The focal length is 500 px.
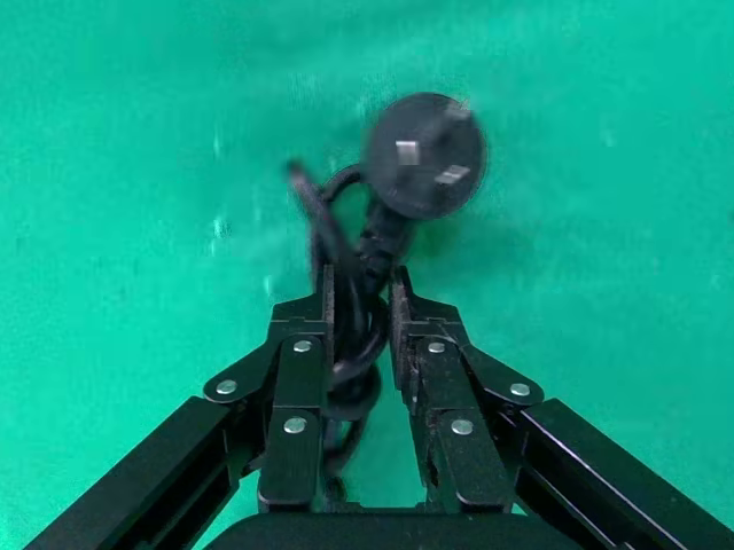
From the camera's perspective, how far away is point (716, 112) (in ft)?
0.575

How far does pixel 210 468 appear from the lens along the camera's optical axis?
0.317 ft

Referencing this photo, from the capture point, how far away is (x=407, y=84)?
178 mm

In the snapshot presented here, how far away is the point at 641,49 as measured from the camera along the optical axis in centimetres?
17.2

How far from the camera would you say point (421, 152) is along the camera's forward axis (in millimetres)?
138

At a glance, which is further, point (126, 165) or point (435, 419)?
point (126, 165)

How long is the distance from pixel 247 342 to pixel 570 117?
14.7 centimetres

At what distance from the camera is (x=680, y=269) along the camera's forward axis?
0.187m

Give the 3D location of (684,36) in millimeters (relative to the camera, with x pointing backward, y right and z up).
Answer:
(-171, 104, 79)

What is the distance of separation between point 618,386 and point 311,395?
0.144 meters

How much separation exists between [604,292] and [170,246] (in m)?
0.168

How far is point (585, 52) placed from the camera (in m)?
0.174

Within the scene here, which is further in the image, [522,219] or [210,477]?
[522,219]

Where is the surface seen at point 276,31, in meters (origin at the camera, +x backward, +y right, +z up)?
(-0.178, -0.033, 0.087)

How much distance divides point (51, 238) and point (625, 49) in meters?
0.227

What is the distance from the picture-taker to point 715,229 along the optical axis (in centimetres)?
18.3

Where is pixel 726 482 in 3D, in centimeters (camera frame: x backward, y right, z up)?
(-20.3, 14.0, -8.2)

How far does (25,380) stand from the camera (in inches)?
8.33

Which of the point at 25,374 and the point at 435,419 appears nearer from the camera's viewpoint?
the point at 435,419

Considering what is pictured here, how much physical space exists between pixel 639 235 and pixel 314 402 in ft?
0.469

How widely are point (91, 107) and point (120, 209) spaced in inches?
1.59
